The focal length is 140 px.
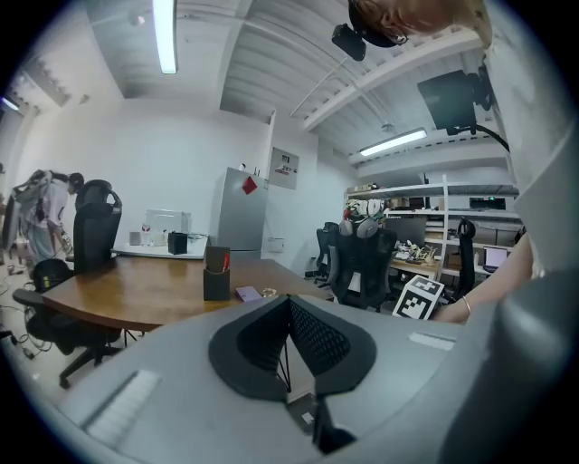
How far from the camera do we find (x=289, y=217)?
7.049 ft

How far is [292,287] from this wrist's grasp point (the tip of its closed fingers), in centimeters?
47.4

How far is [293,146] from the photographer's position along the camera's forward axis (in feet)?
6.78

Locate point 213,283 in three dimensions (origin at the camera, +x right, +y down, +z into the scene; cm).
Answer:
(-23.1, 16.4, 37.6)

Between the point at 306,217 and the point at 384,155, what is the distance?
2.64m

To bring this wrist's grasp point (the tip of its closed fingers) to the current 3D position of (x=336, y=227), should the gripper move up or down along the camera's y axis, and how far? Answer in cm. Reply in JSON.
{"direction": "up", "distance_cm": 7.2}

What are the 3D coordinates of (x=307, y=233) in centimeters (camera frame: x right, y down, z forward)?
(32.1, 5.8, 235.9)

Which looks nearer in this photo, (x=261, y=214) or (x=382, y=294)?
(x=382, y=294)

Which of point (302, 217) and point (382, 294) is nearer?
point (382, 294)

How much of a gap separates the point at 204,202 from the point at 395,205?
3.32m

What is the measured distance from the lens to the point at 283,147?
1978 mm

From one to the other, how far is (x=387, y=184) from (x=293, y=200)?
10.015ft

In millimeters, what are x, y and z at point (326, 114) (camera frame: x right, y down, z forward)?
(577, -1780, 1700)

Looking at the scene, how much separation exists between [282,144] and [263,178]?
36.08 inches

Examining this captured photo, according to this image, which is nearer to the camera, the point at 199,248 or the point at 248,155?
the point at 199,248

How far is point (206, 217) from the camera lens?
1.65 m

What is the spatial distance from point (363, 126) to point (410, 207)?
1.88 m

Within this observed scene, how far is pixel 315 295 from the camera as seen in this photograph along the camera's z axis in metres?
0.49

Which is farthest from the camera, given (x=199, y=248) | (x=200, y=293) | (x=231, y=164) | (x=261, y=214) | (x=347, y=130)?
(x=347, y=130)

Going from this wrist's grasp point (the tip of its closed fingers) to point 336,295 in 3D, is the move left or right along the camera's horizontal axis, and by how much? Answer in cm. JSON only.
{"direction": "right", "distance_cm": 42.4}

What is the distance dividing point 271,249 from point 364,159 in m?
3.24

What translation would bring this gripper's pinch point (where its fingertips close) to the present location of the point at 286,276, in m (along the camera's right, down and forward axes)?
(-0.020, 0.182, 0.556)

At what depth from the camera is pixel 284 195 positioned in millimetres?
2060

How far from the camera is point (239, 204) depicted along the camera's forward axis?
4.427ft

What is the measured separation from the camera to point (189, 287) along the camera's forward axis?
407 millimetres

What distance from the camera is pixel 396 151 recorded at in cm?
243.2

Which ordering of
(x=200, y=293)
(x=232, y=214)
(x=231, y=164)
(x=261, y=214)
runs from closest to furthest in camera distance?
(x=200, y=293), (x=232, y=214), (x=261, y=214), (x=231, y=164)
